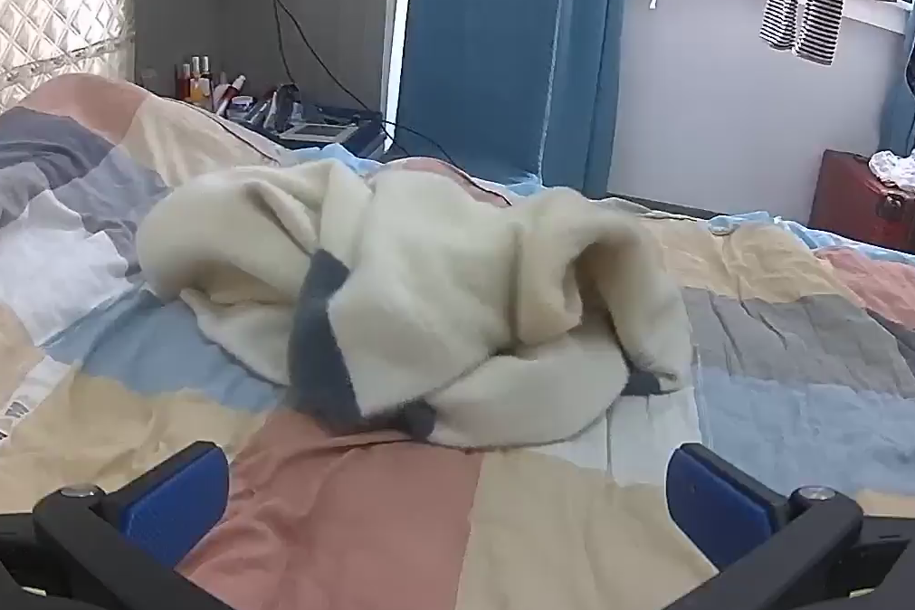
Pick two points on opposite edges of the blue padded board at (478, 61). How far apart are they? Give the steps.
Physical size ≈ 34.9 cm
Edges: (404, 54), (553, 69)
Size in the image = sqrt((553 - 404)^2 + (69 - 54)^2) = 150 px
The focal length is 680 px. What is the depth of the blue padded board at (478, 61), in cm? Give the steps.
Distance from the camera = focal length * physical size / size in the image = 680 * 34.9 / 150 = 158.2 cm
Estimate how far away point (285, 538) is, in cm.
36.5
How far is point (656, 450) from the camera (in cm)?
45.0
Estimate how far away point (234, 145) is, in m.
0.893
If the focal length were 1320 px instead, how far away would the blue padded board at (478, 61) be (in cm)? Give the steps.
Distance from the camera = focal length * physical size / size in the image = 1320 * 34.9 / 150 = 307.1 cm
